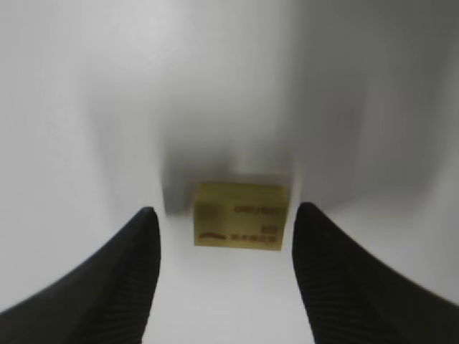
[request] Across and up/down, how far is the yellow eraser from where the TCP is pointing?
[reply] Right 0.1 inches / up 0.3 inches.
